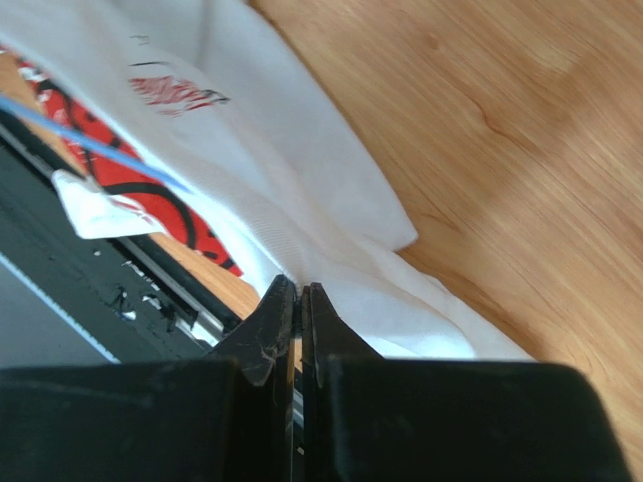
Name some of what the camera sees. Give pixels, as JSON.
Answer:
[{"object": "blue wire", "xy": [100, 148]}]

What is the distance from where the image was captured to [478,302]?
30.7 centimetres

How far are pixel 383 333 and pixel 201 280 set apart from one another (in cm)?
22.0

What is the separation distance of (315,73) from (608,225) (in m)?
0.203

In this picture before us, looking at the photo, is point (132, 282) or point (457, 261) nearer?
point (457, 261)

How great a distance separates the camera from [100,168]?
30.7 cm

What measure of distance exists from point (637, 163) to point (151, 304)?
0.388 meters

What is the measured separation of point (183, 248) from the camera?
36.9 centimetres

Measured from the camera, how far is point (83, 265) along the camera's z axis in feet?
1.356

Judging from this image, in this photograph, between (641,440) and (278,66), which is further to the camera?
(641,440)

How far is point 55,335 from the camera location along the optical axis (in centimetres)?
46.6

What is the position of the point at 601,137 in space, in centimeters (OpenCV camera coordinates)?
(15.8, -5.8, 24.8)

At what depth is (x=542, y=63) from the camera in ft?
0.797

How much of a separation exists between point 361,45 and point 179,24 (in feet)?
0.411

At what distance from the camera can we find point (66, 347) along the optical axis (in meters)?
0.468

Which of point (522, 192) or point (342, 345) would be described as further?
point (522, 192)

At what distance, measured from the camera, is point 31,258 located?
43.0cm

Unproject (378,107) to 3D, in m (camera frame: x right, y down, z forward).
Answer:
(0.036, -0.086, 0.278)
